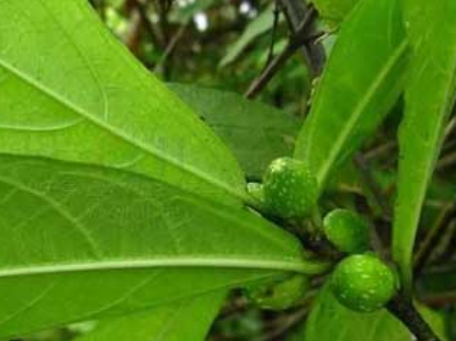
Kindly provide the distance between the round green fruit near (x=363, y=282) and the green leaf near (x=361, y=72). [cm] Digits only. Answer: 3.5
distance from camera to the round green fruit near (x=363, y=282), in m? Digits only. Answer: 0.248
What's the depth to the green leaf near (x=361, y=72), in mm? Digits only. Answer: 260
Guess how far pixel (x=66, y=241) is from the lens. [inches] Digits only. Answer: 9.5
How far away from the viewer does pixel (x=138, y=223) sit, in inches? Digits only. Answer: 9.6
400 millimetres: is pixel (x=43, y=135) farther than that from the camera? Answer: No
